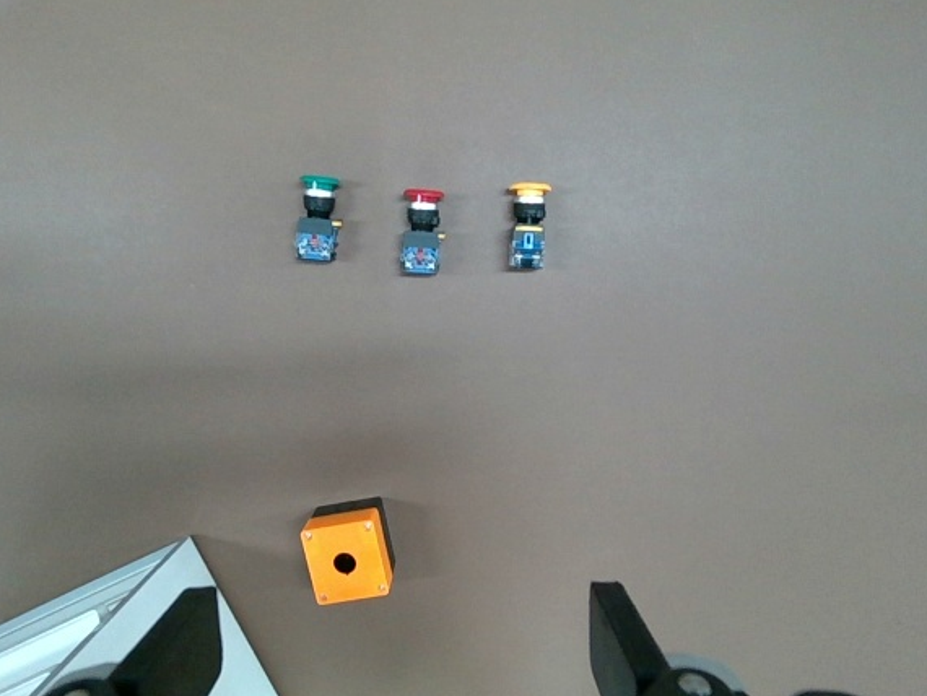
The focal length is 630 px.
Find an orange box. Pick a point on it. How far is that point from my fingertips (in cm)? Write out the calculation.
Where the fingertips would meet: pixel (404, 595), depth ≈ 16.4 cm
Orange box: pixel (347, 542), depth ≈ 60.4 cm
Ahead = object depth − fingertip depth = 60.4 − 16.4 = 44.0 cm
Right of the fingertips ≈ -8.4 cm
Down from the fingertips ≈ 10.9 cm
Distance = √(ahead² + right² + down²) = √(44.0² + (-8.4)² + 10.9²) = 46.1 cm
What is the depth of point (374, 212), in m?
0.609
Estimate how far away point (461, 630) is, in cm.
68.3
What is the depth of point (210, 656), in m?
0.146
